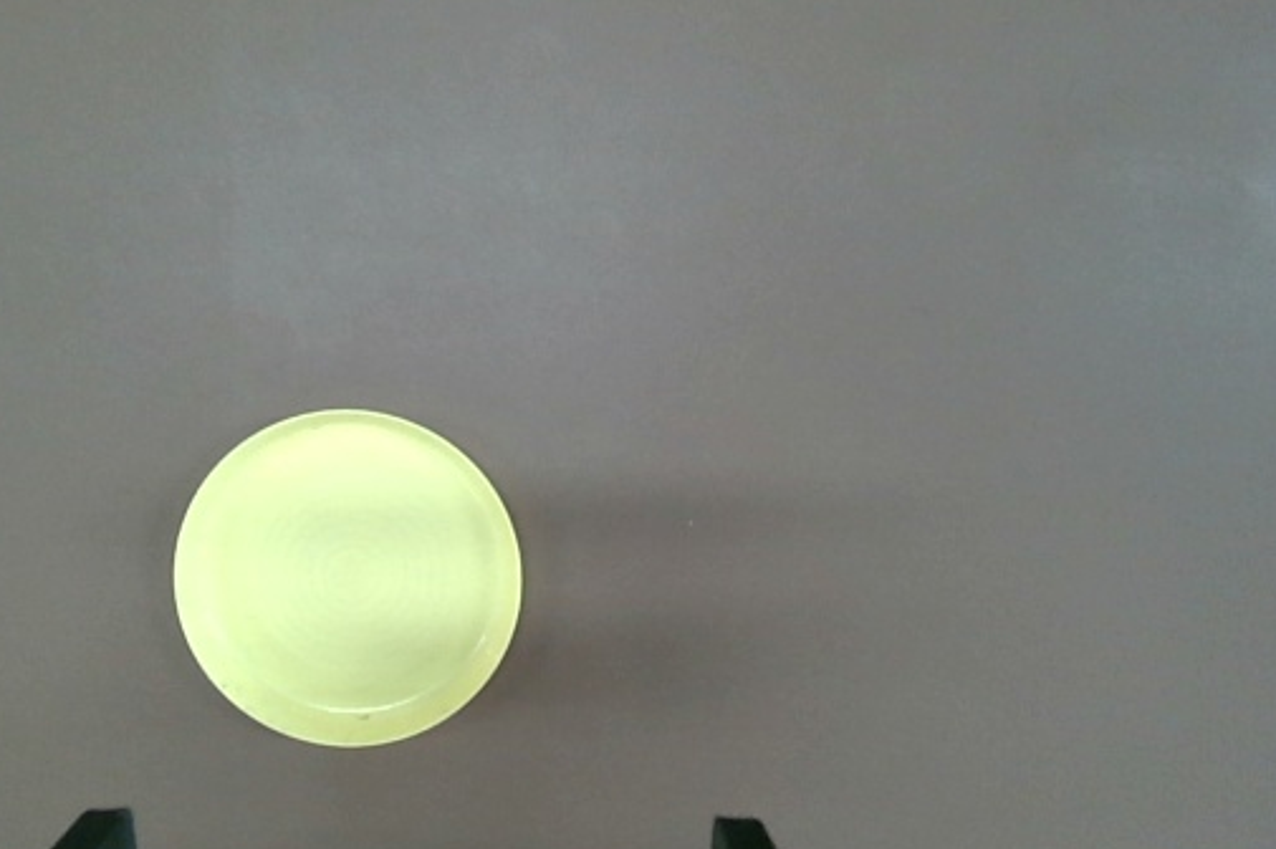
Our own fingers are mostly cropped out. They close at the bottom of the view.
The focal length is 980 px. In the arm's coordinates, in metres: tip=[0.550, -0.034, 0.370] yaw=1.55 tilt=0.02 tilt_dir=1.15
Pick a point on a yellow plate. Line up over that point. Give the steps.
Yellow plate: at (347, 547)
Going straight down, the gripper lands at: (458, 507)
Gap right in the picture: about -0.061 m
Gap up in the picture: about -0.022 m
Picture right, in the arm's axes = (cos(yaw), sin(yaw)) = (cos(1.55), sin(1.55)) = (0.021, 1.000)
Picture up, in the arm's axes = (-sin(yaw), cos(yaw)) = (-1.000, 0.021)
Move = gap right * picture right + gap up * picture up = -0.061 * (0.021, 1.000) + (-0.022) * (-1.000, 0.021) = (0.021, -0.061) m
New position = tip + move = (0.550, -0.034) + (0.021, -0.061) = (0.571, -0.095) m
Distance to move = sqrt(0.021^2 + (-0.061)^2) = 0.065 m
Lined up already (within 0.02 m)? 0.065 >= 0.02, so no
